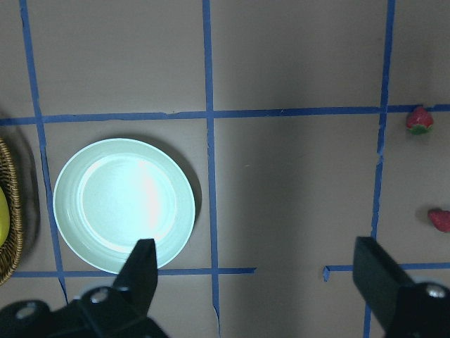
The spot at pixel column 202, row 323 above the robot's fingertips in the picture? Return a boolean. False
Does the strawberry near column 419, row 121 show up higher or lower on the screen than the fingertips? Higher
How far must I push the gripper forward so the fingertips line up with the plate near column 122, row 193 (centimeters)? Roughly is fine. Approx. 30 centimeters
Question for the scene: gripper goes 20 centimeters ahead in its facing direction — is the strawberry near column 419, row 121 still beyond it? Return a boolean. True
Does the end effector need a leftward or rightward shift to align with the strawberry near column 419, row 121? Right
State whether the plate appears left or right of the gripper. Left
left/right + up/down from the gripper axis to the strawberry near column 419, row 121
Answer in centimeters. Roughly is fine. Right 23 centimeters, then up 4 centimeters
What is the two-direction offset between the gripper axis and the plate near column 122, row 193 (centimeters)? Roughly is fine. Left 17 centimeters, then down 6 centimeters
